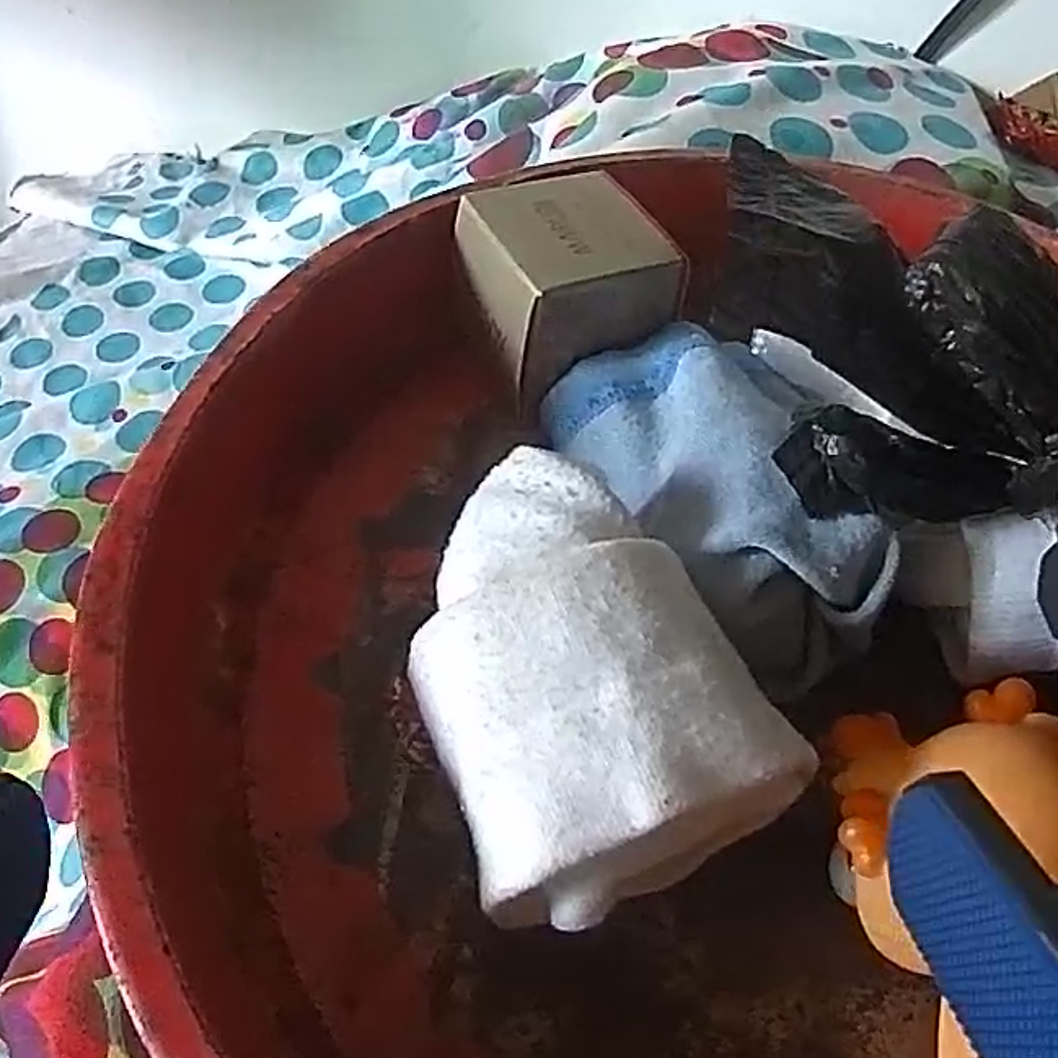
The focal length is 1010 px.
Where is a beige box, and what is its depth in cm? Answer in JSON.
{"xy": [568, 271], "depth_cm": 22.8}
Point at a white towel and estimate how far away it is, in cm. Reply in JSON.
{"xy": [603, 736], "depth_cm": 14.7}
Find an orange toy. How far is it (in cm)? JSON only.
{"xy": [1029, 765], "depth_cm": 14.6}
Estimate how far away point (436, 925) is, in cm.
16.9
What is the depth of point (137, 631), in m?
0.168
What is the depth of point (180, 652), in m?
0.186
